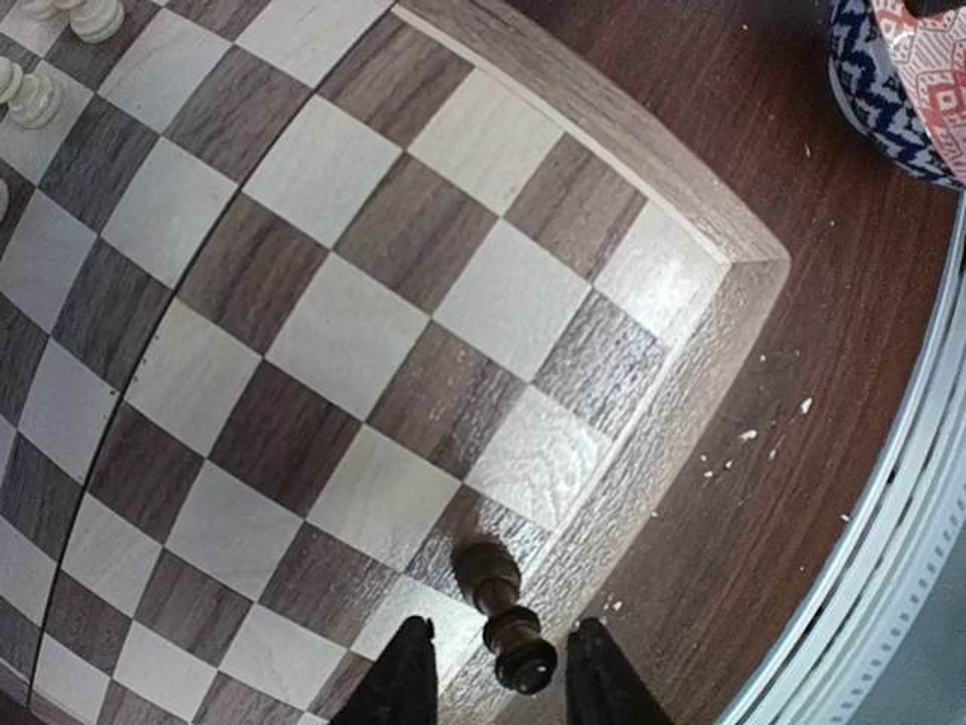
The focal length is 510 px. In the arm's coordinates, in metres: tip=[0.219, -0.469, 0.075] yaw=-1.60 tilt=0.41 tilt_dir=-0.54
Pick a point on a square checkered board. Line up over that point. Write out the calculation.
Square checkered board: pixel (337, 325)
Where the gripper would land: (501, 640)
Offset right in the image ≈ -0.033 m
Offset up in the image ≈ 0.064 m
Image right, in the arm's axes = (cos(yaw), sin(yaw)) = (cos(-1.60), sin(-1.60)) = (-0.029, -1.000)
Image up, in the arm's axes = (-sin(yaw), cos(yaw)) = (1.000, -0.029)
Move = offset right × image right + offset up × image up = -0.033 × (-0.029, -1.000) + 0.064 × (1.000, -0.029) = (0.065, 0.031) m
New position = tip + move = (0.219, -0.469) + (0.065, 0.031) = (0.284, -0.438) m
Length of the move = √(0.065² + 0.031²) = 0.072 m
Lined up already (within 0.02 m)? 0.072 ≥ 0.02, so no
